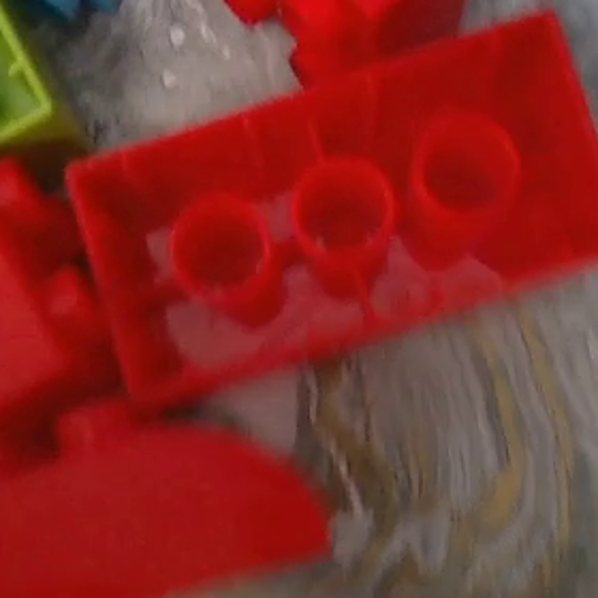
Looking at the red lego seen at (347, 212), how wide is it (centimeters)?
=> About 3.1 centimeters across.
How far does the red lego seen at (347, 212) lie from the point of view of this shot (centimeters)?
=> About 10.7 centimeters.
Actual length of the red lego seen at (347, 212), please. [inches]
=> It measures roughly 2.5 inches.
